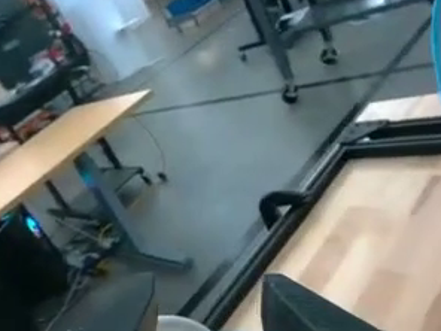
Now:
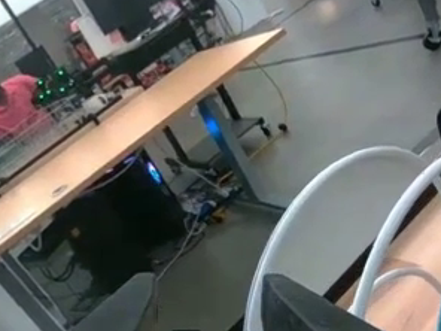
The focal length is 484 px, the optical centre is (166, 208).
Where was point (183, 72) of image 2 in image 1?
[60, 127]
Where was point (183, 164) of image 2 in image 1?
[66, 215]
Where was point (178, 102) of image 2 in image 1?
[56, 157]
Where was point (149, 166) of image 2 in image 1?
[29, 221]
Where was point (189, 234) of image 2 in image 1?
[73, 289]
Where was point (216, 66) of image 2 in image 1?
[92, 122]
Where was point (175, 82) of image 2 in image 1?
[51, 137]
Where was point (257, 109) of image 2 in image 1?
[136, 158]
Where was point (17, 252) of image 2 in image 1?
out of view
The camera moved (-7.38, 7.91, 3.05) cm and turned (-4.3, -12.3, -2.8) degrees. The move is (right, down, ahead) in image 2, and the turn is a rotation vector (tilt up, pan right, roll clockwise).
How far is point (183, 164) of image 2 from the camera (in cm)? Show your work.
Match in image 1: (66, 215)
Lens distortion: small
Corrected for the turn = (66, 215) rotated by (4.3, 12.3, 2.8) degrees = (172, 176)
Disparity in y = 176 - 164 = 12 px
Pixels from centre = 176 - 208 = -32 px
Depth = (focal length * move down - pixels from centre * move ahead) / disparity = (484 * 7.91 - (-32) * 3.05) / 12 = (3828.44 - (-97.6)) / 12 = 3926.04 / 12 = 327.2 cm
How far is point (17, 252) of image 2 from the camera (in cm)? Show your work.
Match in image 1: out of view, so can't triangulate
Depth ~ 223.6 cm
